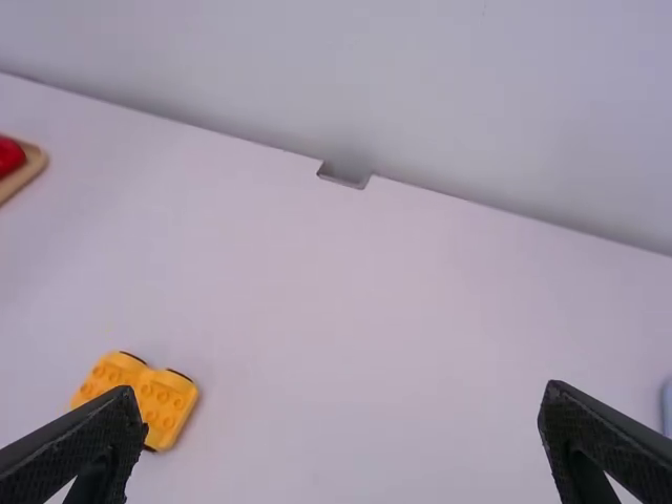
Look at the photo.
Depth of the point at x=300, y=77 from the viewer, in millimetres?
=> 484 mm.
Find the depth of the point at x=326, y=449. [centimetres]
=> 33 cm.
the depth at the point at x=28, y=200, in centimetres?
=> 49 cm.
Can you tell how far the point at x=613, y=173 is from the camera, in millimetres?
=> 426 mm.
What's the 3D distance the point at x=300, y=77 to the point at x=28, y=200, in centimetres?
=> 36 cm.
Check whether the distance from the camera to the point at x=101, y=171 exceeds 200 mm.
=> Yes.
